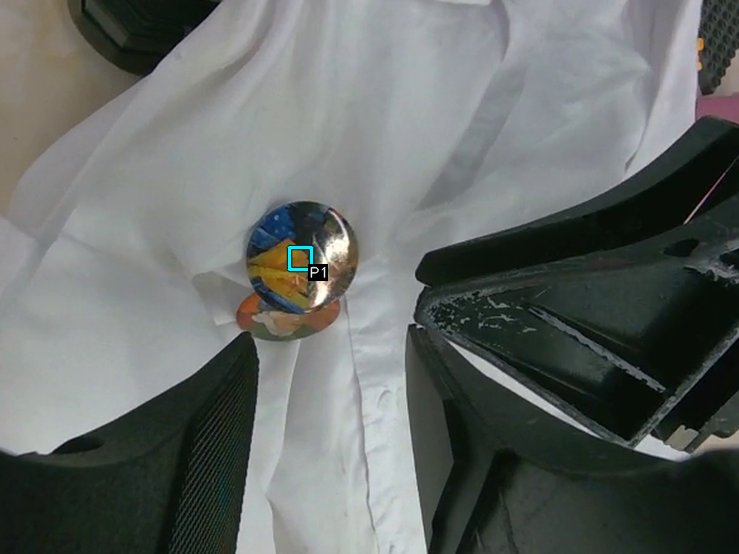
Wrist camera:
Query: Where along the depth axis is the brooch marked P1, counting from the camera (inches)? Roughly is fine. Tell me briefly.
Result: That's 8 inches.
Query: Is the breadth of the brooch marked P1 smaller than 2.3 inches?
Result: yes
